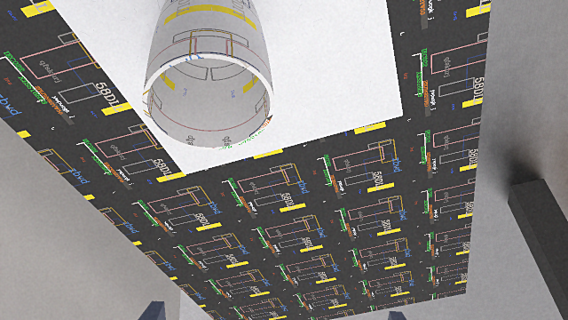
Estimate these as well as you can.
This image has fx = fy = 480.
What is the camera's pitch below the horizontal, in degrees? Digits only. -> 40
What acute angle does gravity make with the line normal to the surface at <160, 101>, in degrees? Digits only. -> 89
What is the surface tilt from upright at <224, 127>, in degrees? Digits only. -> 1
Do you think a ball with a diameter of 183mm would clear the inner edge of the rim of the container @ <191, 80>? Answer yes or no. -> No.
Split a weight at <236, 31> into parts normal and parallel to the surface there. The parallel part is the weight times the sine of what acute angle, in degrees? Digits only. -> 89
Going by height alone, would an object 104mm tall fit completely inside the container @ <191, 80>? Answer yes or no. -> Yes.
